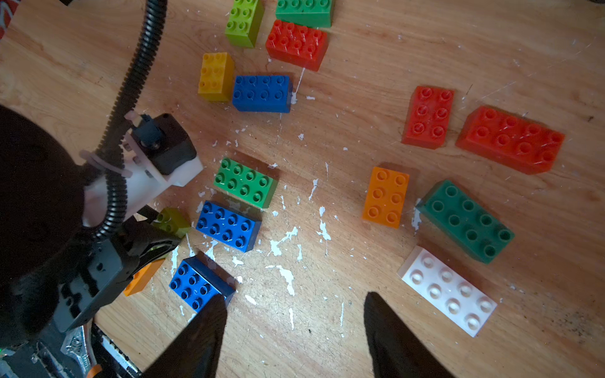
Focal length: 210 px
Prompt: the depth at point 225,99? Roughly is fine. Reply in plain English.
Response: I'd estimate 263 mm.

Prompt: How far does point 344,194 lie from the point of view of this shot? Roughly is fine. Reply in plain English.
Response: The camera is 222 mm from point 344,194.

Prompt: Let me know the depth of point 484,140. Roughly is fine. Reply in plain English.
Response: Roughly 183 mm.

